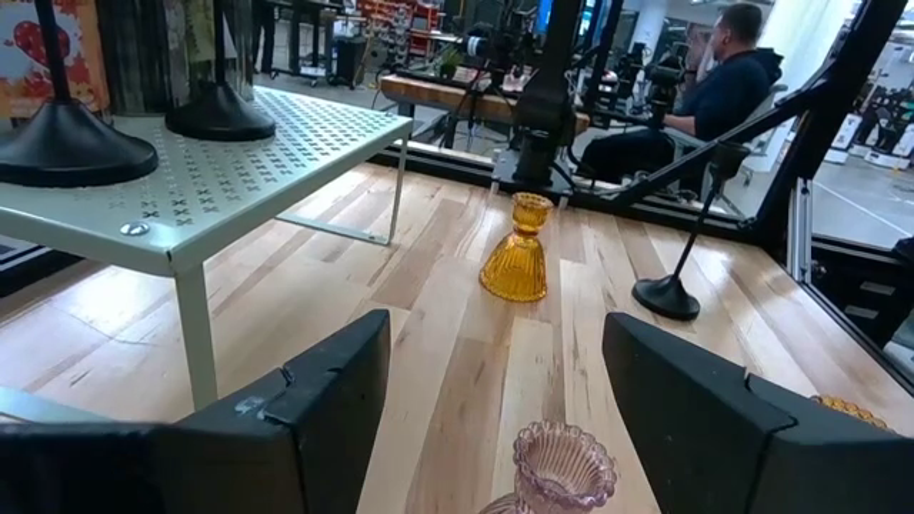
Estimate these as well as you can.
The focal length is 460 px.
the pink holder located at (561,464) side-to-side offset from the fingertips ... 1.2 inches right
the pink holder located at (561,464) ahead of fingertips along the gripper's axis ... 2.0 inches
vertical aim offset for the pink holder located at (561,464), gripper frame ... 3.3 inches down
